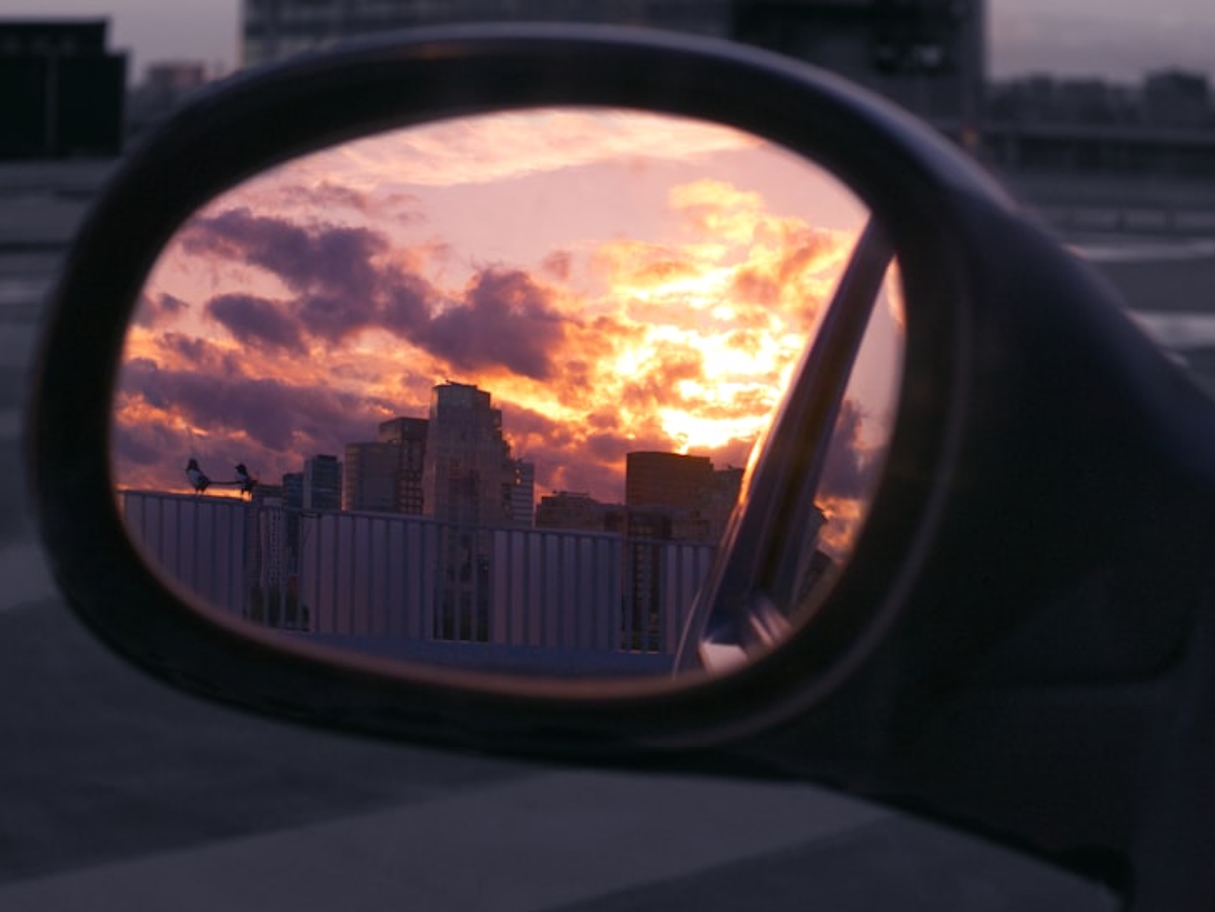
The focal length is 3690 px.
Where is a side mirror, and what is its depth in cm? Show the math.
Pixel: (530, 250)
Edges: (47, 334), (1205, 509)
Apparent size = √((1205 - 47)² + (509 - 334)²) = 1171 px
Physical size ≈ 24.8 cm
Distance from the camera = focal length · physical size / apparent size = 3690 · 24.8 / 1171 = 78.1 cm
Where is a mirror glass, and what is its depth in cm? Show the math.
Pixel: (492, 389)
Edges: (112, 462), (899, 302)
Apparent size = √((899 - 112)² + (462 - 302)²) = 803 px
Physical size ≈ 17.2 cm
Distance from the camera = focal length · physical size / apparent size = 3690 · 17.2 / 803 = 79.0 cm
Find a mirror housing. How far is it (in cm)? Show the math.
Pixel: (945, 534)
Edges: (54, 300), (1195, 567)
Apparent size = √((1195 - 54)² + (567 - 300)²) = 1172 px
Physical size ≈ 23.2 cm
Distance from the camera = focal length · physical size / apparent size = 3690 · 23.2 / 1172 = 73.0 cm
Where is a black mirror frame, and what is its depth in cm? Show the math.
Pixel: (449, 92)
Edges: (29, 452), (1009, 212)
Apparent size = √((1009 - 29)² + (452 - 212)²) = 1009 px
Physical size ≈ 21.3 cm
Distance from the camera = focal length · physical size / apparent size = 3690 · 21.3 / 1009 = 77.9 cm
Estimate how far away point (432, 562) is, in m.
0.768
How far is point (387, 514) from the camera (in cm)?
77.3
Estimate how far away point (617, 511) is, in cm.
75.4
